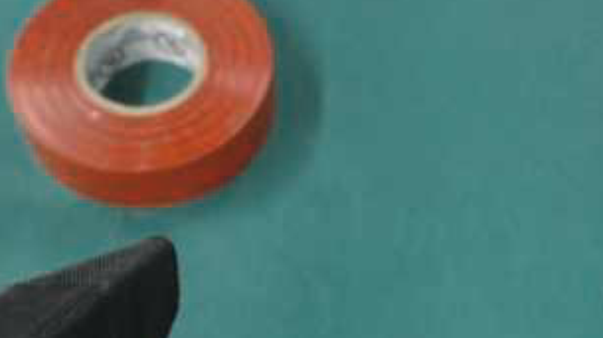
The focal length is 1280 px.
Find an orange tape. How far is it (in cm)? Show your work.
Location: (137, 157)
Edge pixels: (8, 84), (271, 84)
Apparent size = 271 - 8 = 263 px
Real size ≈ 7.1 cm
Distance from the camera = focal length × real size / apparent size = 1280 × 7.1 / 263 = 34.6 cm
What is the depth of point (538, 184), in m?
0.36
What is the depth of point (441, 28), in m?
0.39
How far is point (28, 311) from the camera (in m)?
0.12
